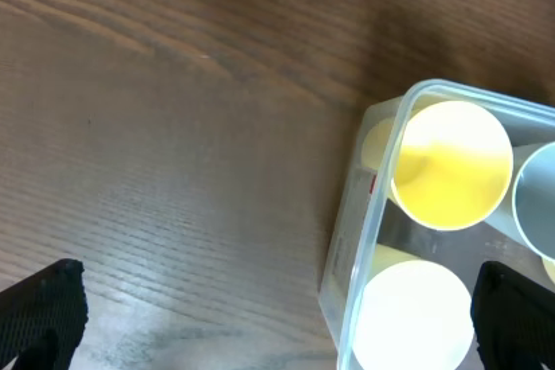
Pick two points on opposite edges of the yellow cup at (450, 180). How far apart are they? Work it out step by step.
Physical size ≈ 7.9 cm
Opposite edges: (438, 229), (470, 104)
Size in pixels = √((470 − 438)² + (229 − 104)²) = 129 px
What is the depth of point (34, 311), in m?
0.080
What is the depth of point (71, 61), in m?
0.310
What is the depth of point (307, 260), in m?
0.335
